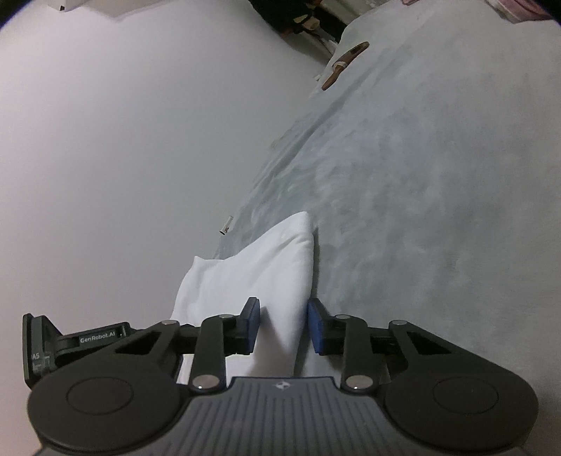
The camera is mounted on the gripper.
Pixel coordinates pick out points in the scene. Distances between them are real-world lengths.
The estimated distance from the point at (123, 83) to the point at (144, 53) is 26.3 centimetres.
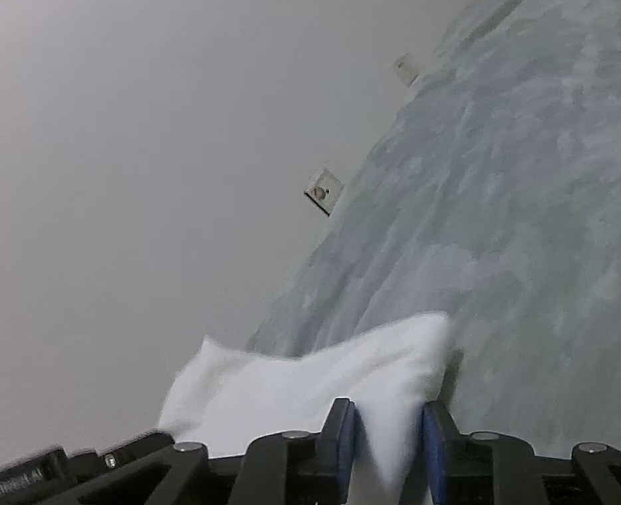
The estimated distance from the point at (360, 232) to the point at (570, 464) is 26.8 centimetres.
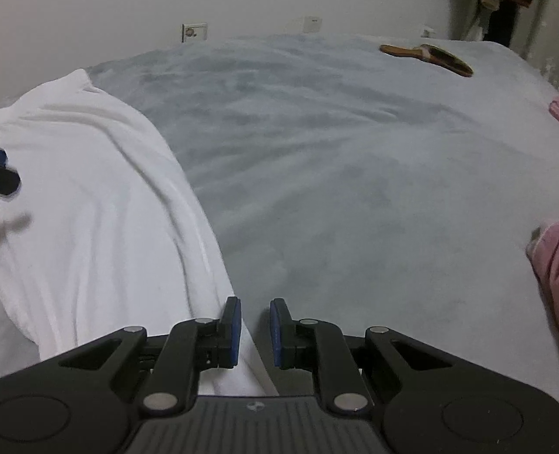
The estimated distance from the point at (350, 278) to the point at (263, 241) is 5.8 centimetres.
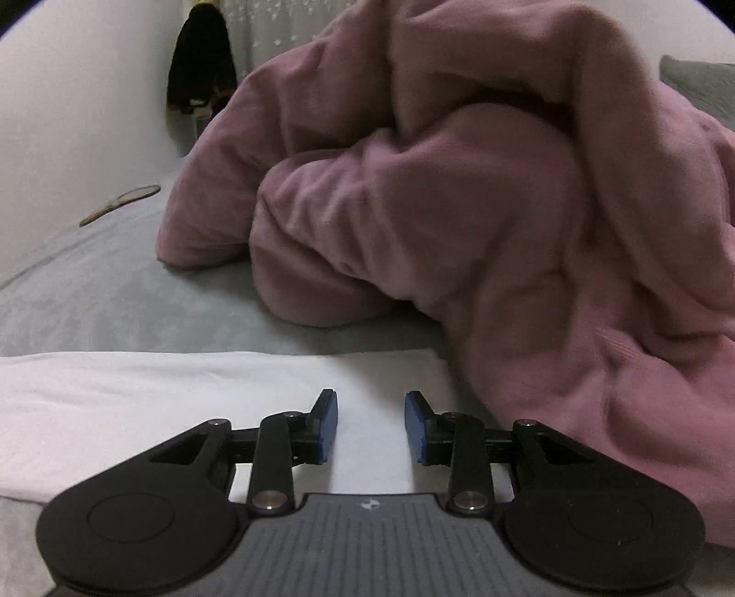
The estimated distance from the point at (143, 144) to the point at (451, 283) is 216.3 centimetres.
